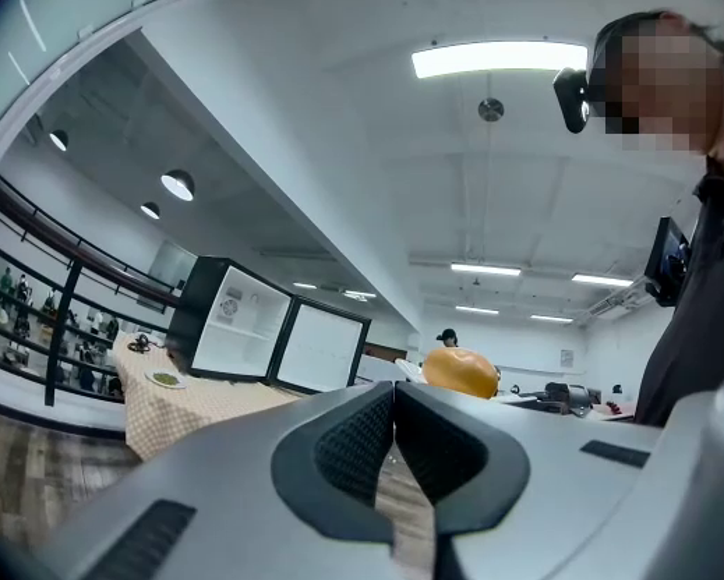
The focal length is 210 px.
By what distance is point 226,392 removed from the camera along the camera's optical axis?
73.8 centimetres

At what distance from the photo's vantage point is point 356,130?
2.379 m

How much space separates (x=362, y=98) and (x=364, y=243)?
2.023 metres

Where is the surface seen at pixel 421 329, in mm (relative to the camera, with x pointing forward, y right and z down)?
(6486, 1891, 1291)

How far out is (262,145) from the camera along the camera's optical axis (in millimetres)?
1533

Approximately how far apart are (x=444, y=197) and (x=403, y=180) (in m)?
0.736

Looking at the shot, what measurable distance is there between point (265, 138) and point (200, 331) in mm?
1684

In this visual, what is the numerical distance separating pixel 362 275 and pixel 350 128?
213.9 cm

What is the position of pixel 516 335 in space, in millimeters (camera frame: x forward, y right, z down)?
(5528, 4809, 1510)

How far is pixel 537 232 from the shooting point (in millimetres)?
2951

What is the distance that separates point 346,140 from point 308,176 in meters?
0.815

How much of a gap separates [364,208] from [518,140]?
2.301 m

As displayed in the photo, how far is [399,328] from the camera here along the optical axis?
6.453m

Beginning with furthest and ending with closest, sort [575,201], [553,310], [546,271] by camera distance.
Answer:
[553,310], [546,271], [575,201]

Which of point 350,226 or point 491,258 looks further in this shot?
point 491,258

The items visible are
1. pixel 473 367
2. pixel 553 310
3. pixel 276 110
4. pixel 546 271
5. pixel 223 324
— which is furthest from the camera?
pixel 553 310

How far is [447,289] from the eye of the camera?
570.6cm

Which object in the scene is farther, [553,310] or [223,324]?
[553,310]

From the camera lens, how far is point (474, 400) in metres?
0.080

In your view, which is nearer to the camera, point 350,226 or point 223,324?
point 223,324

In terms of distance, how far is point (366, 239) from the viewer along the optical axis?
3.210 m

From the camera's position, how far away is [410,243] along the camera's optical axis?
4.581 m

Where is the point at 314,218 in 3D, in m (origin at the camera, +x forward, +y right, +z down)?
(2.264, -0.539, -0.793)
